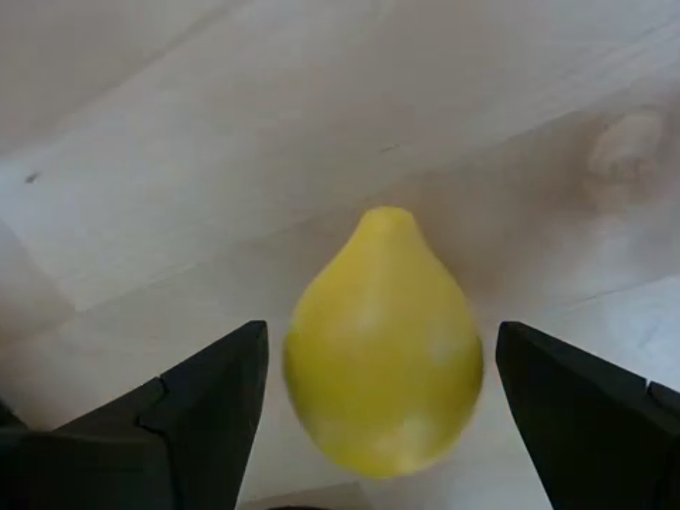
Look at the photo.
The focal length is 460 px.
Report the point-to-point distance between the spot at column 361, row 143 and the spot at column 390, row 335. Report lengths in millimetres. approx 37 millimeters
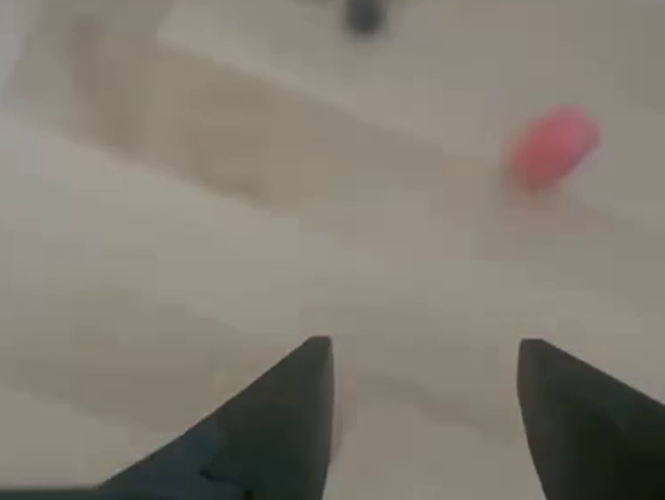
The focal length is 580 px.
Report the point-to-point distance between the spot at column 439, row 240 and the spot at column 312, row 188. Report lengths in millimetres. approx 53 millimeters
